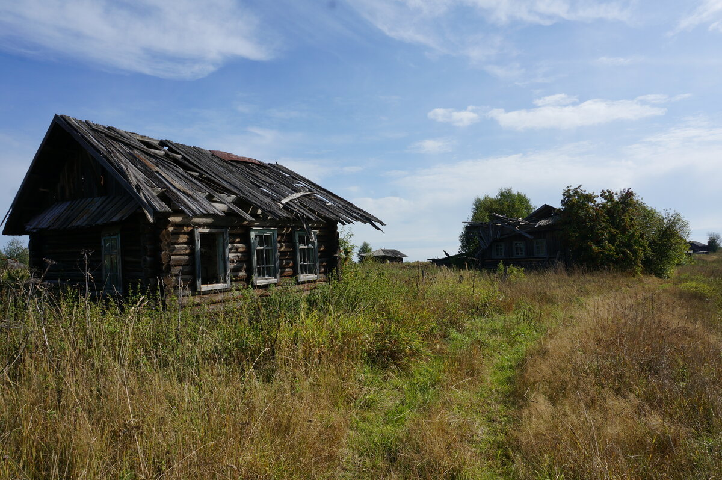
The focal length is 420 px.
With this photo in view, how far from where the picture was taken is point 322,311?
292 inches

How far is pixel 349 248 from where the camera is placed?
16.4 metres

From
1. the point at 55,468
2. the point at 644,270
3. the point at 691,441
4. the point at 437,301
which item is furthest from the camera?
the point at 644,270

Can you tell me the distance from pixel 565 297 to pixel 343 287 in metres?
7.19

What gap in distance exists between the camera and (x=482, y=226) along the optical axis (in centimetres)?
2745

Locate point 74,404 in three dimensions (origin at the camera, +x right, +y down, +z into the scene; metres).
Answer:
(-2.27, 1.30, 3.31)

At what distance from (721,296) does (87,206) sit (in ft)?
53.2

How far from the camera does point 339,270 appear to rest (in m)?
13.5

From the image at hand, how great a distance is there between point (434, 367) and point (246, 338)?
9.61ft

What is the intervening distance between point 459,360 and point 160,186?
6615mm

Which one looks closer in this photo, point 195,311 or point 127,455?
point 127,455

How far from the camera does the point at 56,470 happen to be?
2.88 meters

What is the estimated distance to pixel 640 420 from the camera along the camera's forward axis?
423cm

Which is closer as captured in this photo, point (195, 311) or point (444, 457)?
point (444, 457)

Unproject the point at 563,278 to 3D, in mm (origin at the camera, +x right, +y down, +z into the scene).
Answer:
(7669, 1447, 15828)

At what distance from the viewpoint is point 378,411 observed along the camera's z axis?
16.6ft

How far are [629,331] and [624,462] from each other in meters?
3.70

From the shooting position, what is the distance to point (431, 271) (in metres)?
15.9

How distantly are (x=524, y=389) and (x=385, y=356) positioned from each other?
6.82ft

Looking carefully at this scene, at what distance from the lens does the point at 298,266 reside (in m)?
11.8

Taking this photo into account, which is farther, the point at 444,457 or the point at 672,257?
the point at 672,257

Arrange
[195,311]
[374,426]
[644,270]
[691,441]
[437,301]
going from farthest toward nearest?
[644,270] → [437,301] → [195,311] → [374,426] → [691,441]

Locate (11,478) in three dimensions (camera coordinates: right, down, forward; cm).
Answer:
(-238, 162, 285)
